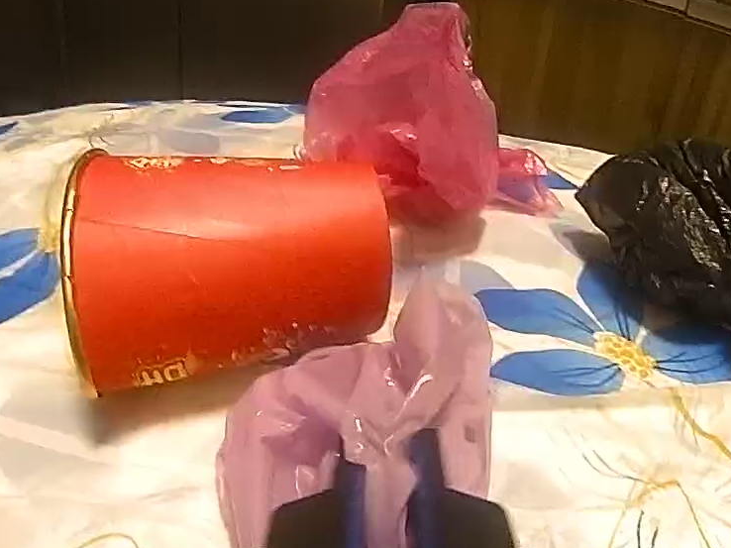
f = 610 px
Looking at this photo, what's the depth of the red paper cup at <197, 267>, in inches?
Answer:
5.6 inches
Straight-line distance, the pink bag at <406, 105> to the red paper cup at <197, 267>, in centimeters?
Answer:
11.9 centimeters
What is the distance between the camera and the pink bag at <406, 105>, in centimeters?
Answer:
22.5 centimeters
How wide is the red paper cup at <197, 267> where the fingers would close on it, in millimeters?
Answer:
56 millimeters
